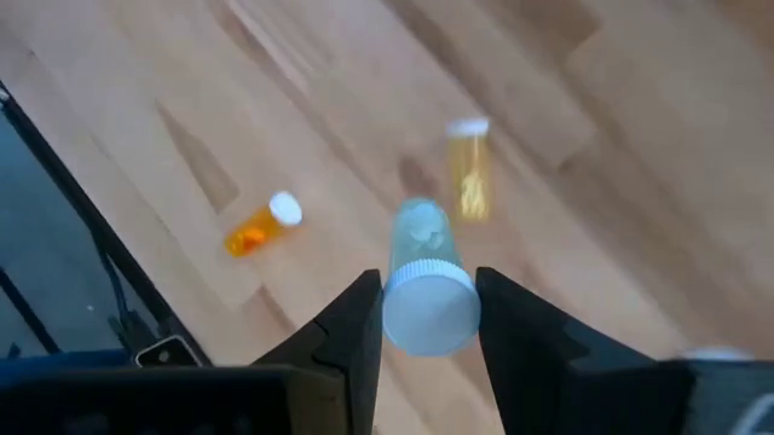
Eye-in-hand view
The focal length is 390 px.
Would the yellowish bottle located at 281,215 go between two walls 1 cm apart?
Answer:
nope
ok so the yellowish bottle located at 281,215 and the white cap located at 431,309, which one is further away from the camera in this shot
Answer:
The yellowish bottle is the more distant one.
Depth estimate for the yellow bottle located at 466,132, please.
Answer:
24.8 cm, roughly.
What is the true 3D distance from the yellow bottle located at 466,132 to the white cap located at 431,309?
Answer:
Looks like 17.3 cm.
